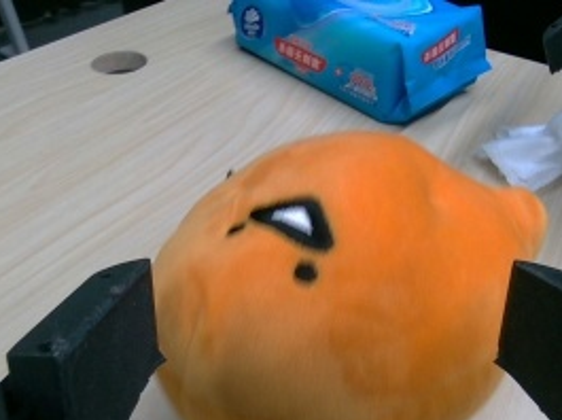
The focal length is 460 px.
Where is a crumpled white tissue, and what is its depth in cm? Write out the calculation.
Location: (548, 145)
Edges: (544, 123), (560, 176)
Span in the image = sqrt((560 - 544)^2 + (176 - 123)^2) = 55 px
Physical span: about 3.8 cm
Distance from the camera = focal length * physical span / span in the image = 460 * 3.8 / 55 = 31.8 cm
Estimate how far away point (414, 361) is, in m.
0.117
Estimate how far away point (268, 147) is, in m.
0.328
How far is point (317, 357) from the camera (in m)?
0.111
